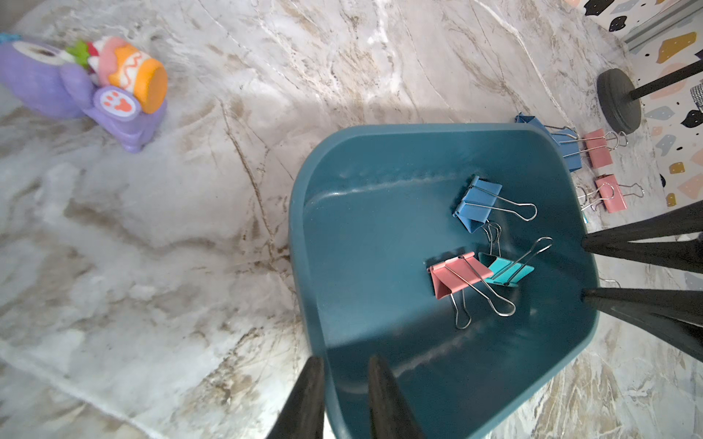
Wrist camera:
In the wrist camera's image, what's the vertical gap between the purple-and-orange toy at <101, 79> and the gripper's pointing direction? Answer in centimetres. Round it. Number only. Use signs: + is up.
9
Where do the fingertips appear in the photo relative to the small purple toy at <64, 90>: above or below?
below
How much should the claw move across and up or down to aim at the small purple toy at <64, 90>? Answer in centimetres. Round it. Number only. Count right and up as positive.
(-12, 9)
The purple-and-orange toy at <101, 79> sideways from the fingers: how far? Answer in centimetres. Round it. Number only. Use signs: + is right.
-11
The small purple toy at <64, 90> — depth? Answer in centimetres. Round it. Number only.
11
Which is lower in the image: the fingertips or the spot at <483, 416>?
the spot at <483, 416>
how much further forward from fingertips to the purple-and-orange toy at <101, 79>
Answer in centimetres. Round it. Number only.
6
